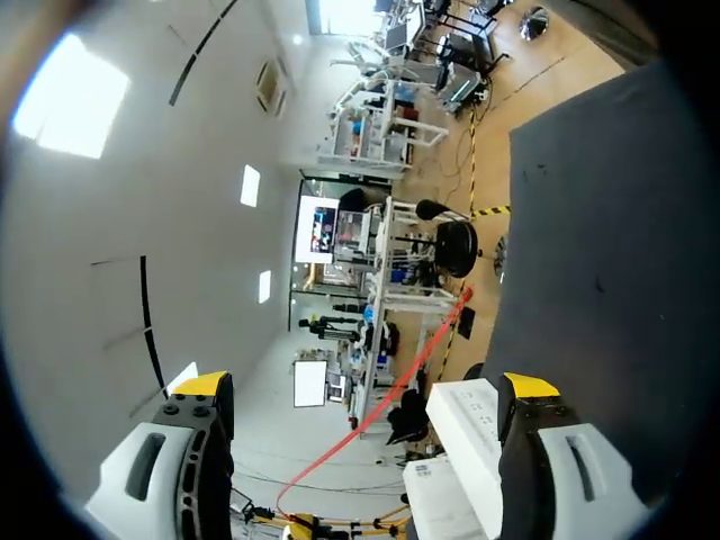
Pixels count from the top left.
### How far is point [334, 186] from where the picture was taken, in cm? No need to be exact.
Approximately 521 cm.

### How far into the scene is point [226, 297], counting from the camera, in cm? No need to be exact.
Approximately 293 cm.

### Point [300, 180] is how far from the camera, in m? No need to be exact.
Approximately 5.14 m.

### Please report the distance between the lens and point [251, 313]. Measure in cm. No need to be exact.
Approximately 390 cm.

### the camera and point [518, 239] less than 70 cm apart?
Yes.

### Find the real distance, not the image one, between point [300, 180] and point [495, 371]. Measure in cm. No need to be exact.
Approximately 565 cm.

